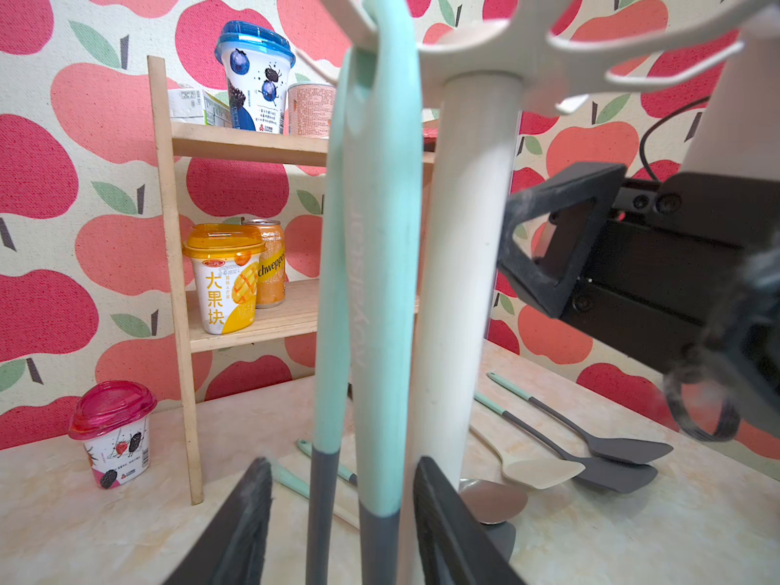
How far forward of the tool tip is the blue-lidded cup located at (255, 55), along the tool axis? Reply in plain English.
Only counting the approach direction, the blue-lidded cup located at (255, 55) is forward of the fingertip plane by 0.387 m.
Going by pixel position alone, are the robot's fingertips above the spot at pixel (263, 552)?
Yes.
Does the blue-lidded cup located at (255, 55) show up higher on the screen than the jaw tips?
Yes.
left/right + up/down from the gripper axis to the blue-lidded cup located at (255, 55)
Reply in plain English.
Lining up the fingers on the blue-lidded cup located at (255, 55) means moving them 0.103 m left and 0.140 m up.
